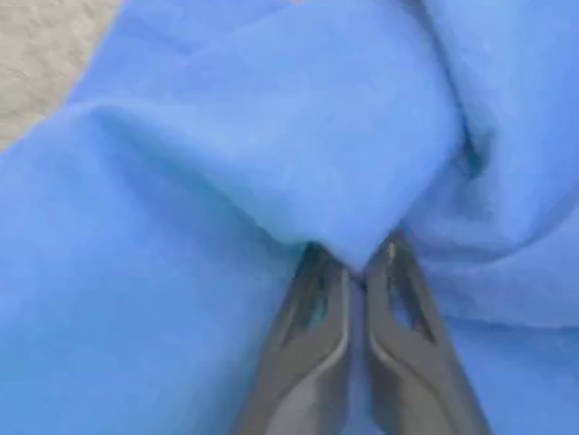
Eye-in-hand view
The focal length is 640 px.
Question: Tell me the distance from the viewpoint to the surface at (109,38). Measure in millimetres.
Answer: The camera is 123 mm from the surface at (109,38).

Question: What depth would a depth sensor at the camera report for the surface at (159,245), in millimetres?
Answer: I'd say 112 mm.

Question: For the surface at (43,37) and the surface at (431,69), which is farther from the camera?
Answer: I think the surface at (43,37).

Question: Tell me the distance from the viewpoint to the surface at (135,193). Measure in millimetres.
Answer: 112 mm.

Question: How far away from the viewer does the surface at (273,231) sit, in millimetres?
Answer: Estimated at 98 mm.

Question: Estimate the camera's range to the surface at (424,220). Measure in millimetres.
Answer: The depth is 102 mm.

